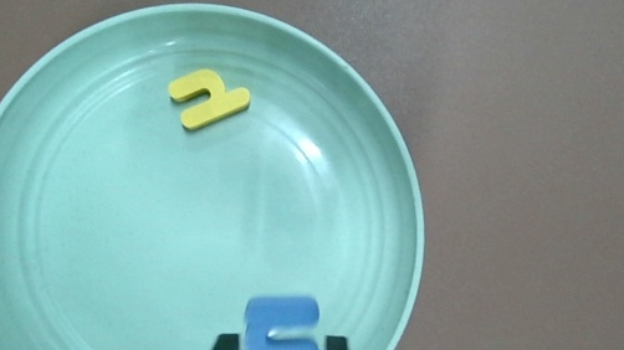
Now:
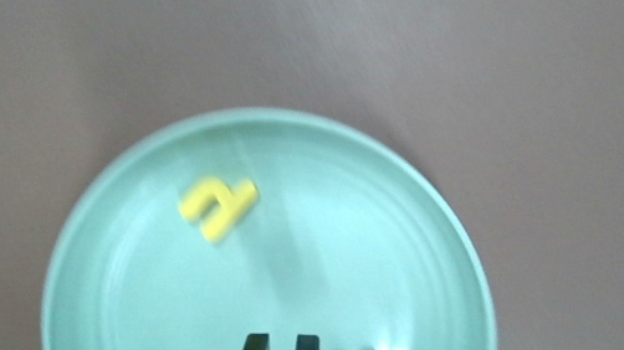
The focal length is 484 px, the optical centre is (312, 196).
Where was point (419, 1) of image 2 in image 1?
[467, 5]
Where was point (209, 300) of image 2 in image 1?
[155, 183]
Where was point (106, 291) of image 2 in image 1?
[58, 128]
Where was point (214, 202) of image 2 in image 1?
[204, 93]
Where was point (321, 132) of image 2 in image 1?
[336, 69]
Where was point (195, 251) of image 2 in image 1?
[164, 130]
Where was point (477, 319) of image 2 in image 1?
[397, 300]
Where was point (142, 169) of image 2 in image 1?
[152, 26]
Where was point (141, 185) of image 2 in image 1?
[143, 42]
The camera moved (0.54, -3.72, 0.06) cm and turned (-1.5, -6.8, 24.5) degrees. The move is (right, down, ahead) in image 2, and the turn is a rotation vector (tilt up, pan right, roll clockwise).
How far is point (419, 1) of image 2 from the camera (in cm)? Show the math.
Match in image 1: (467, 5)
Lens distortion: small
Corrected for the turn = (467, 5) rotated by (1.5, 6.8, -24.5) degrees = (431, -79)
Parallax in y = -79 − 1 = -80 px
Pixels from centre = -79 − 196 = -275 px
Depth = (focal length × move down − pixels from centre × move ahead) / parallax = (484 × (-3.72) − (-275) × 0.06) / (-80) = (-1800.48 − (-16.5)) / (-80) = -1783.98 / (-80) = 22.3 cm
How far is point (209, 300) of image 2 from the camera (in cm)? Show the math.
Match in image 1: (155, 183)
Lens distortion: small
Corrected for the turn = (155, 183) rotated by (1.5, 6.8, -24.5) degrees = (221, 224)
Parallax in y = 224 − 300 = -76 px
Pixels from centre = 224 − 196 = 28 px
Depth = (focal length × move down − pixels from centre × move ahead) / parallax = (484 × (-3.72) − 28 × 0.06) / (-76) = (-1800.48 − 1.68) / (-76) = -1802.16 / (-76) = 23.7 cm
